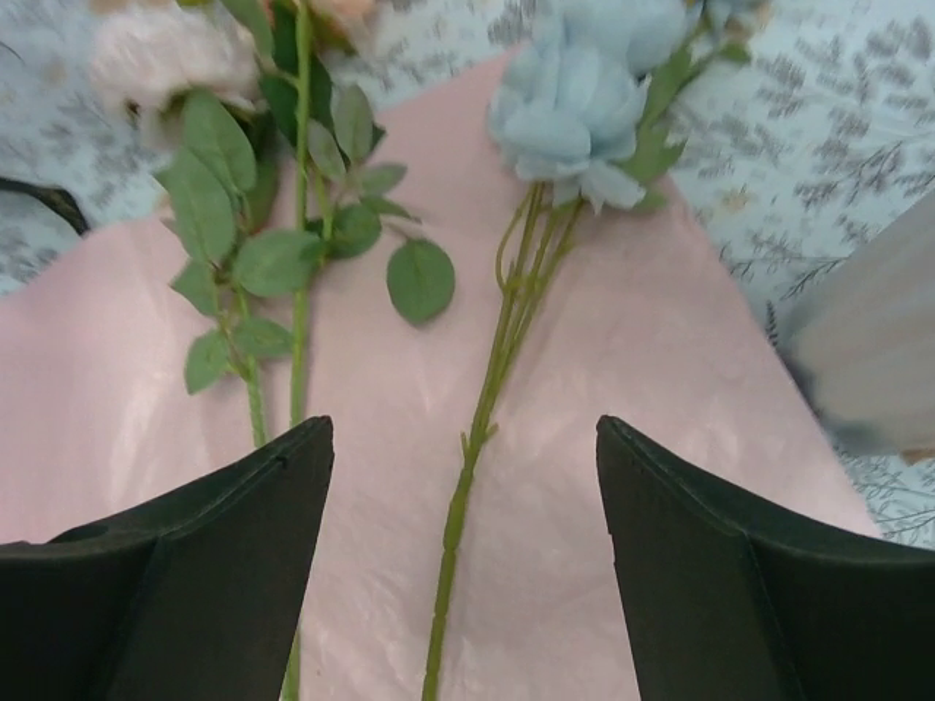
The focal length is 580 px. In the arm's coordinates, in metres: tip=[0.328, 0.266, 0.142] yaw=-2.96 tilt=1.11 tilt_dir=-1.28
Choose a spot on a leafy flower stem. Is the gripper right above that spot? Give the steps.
Leafy flower stem: at (523, 288)
Where the gripper would land: (525, 457)
Error right in the picture ≈ 0.001 m
Error up in the picture ≈ 0.079 m
Picture right, in the arm's axes = (cos(yaw), sin(yaw)) = (cos(-2.96), sin(-2.96)) = (-0.984, -0.181)
Picture up, in the arm's axes = (-sin(yaw), cos(yaw)) = (0.181, -0.984)
Move = error right · picture right + error up · picture up = 0.001 · (-0.984, -0.181) + 0.079 · (0.181, -0.984) = (0.013, -0.078) m
Target = tip + move = (0.328, 0.266) + (0.013, -0.078) = (0.341, 0.188) m
Length of the move = √(0.013² + (-0.078)²) = 0.079 m
Lined up (within 0.02 m)? 0.079 ≥ 0.02, so no
